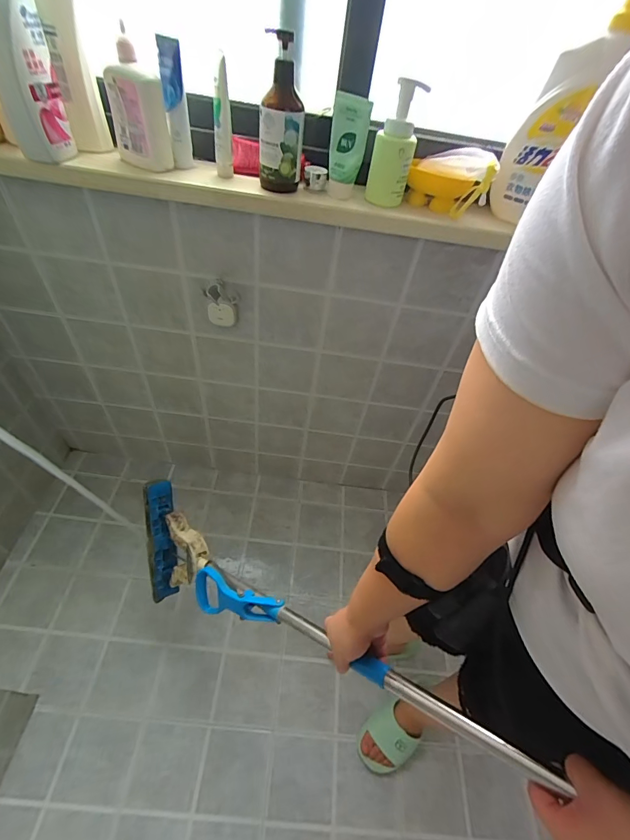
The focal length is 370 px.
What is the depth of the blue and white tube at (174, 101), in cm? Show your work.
Endpoints: (166, 35), (183, 169)
Real size ≈ 21.0 cm
Size in the image = √((183 − 166)² + (169 − 35)²) = 135 px
Depth = focal length × real size / size in the image = 370 × 21.0 / 135 = 57.6 cm
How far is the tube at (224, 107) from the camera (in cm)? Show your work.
Endpoints: (220, 51), (224, 179)
Real size ≈ 20.0 cm
Size in the image = √((224 − 220)² + (179 − 51)²) = 128 px
Depth = focal length × real size / size in the image = 370 × 20.0 / 128 = 57.8 cm
